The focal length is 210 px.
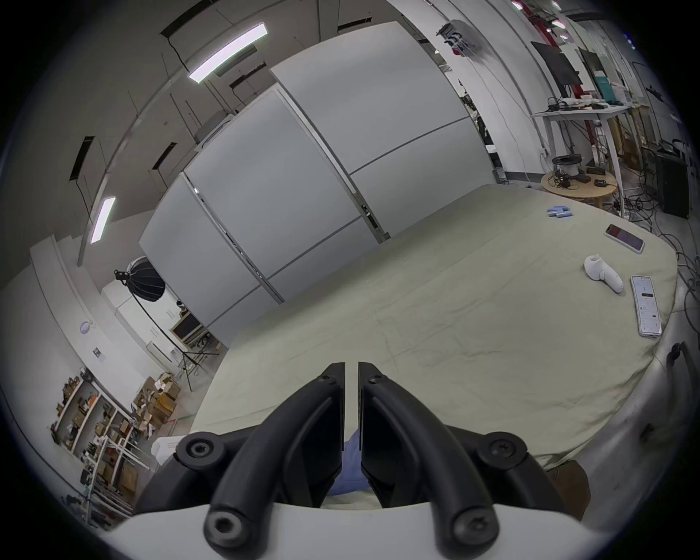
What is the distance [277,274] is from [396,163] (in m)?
1.276

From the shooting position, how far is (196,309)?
174.6 centimetres

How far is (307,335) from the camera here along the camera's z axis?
82.8 centimetres

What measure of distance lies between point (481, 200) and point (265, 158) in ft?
4.694

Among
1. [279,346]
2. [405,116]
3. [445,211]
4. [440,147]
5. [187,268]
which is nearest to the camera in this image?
[279,346]

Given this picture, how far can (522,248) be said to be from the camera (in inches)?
19.57

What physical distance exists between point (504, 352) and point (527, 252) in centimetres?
34.7

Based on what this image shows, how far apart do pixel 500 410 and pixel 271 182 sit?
65.85 inches

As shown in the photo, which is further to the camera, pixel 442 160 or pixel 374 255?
pixel 442 160

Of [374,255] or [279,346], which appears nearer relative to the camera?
[279,346]

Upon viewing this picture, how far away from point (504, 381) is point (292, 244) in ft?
5.051

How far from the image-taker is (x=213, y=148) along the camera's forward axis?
1166 millimetres

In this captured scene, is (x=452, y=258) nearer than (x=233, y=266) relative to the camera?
Yes

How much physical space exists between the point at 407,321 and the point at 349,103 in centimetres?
148.7

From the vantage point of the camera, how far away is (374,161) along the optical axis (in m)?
1.321

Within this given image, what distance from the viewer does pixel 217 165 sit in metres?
1.231

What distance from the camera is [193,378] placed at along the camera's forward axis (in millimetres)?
2851

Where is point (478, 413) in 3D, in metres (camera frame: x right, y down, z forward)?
(0.234, 0.243, 0.279)

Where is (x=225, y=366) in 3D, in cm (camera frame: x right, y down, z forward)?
(-73.6, 51.0, 102.2)

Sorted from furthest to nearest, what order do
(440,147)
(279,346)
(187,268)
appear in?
(187,268), (440,147), (279,346)

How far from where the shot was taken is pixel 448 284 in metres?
0.596

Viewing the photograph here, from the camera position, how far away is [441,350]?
43.8cm

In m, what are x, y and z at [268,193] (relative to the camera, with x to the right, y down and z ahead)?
(-0.601, -0.643, 1.378)
